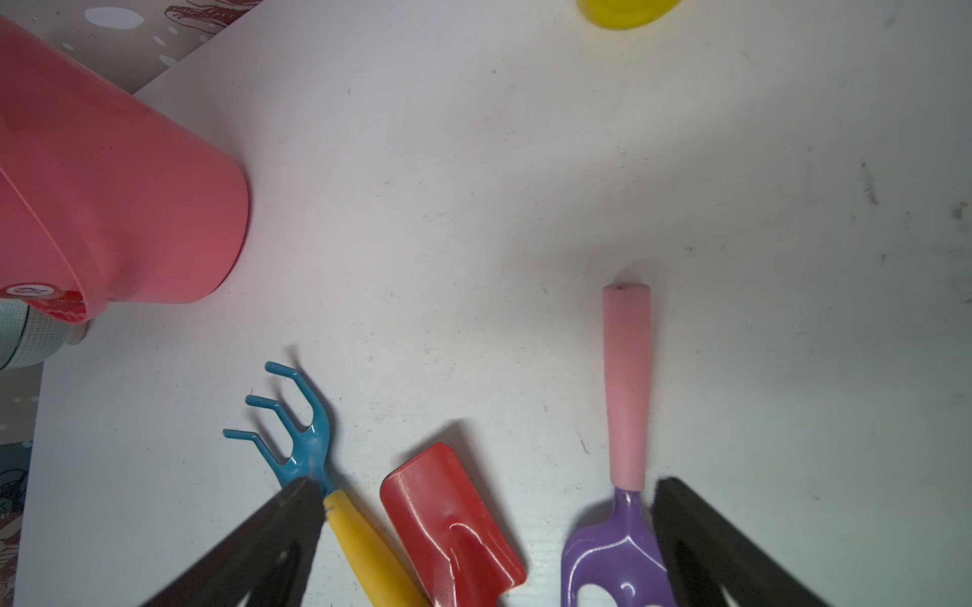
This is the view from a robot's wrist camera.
Question: How much is the width of the pink handle at <625, 298> in cm?
Answer: ~2.2 centimetres

Question: Need the closer of the pink handle at <625, 298> and the red shovel to the camera.
Answer: The pink handle

